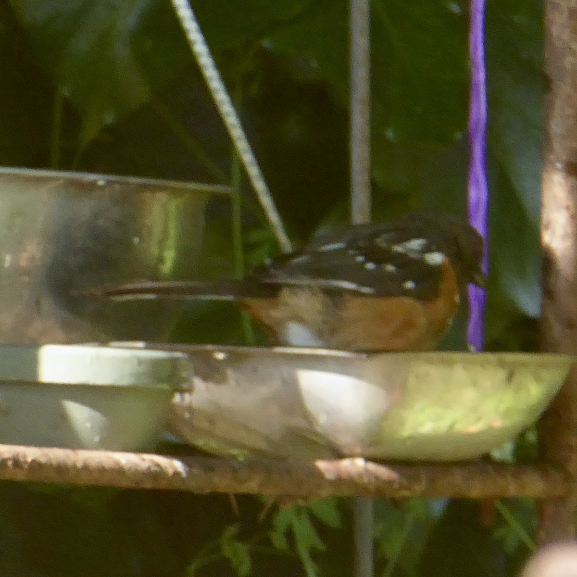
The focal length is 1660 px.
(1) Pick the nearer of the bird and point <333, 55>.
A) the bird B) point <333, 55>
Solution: A)
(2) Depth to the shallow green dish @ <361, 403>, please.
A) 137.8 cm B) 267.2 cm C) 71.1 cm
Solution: C)
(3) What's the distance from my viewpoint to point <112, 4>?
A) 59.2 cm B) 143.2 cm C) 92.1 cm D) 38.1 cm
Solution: C)
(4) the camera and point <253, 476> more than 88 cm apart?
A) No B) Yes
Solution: A)
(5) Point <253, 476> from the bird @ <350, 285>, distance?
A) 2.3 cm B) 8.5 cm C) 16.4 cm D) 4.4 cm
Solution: C)
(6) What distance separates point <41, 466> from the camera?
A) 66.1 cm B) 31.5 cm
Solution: A)
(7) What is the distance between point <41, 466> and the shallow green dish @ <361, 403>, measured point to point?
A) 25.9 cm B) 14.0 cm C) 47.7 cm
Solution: B)
